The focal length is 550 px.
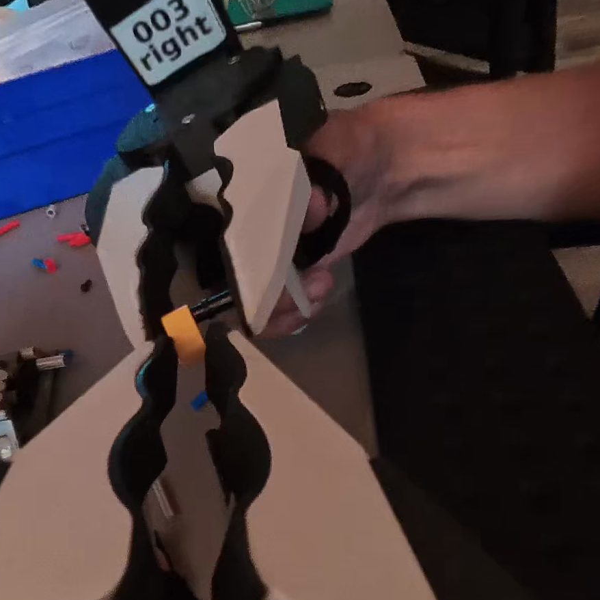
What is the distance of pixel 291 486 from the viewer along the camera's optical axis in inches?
3.44

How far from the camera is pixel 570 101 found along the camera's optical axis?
0.309m

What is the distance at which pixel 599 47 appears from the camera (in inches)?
99.05

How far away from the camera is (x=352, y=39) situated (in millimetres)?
719

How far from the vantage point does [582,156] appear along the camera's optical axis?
0.308m

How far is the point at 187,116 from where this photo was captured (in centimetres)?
22.8

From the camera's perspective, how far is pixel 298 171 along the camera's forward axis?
0.582 feet

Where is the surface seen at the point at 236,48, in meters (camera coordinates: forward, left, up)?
(0.258, 0.031, 0.103)

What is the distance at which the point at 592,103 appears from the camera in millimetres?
307

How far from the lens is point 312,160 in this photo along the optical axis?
20.5 centimetres
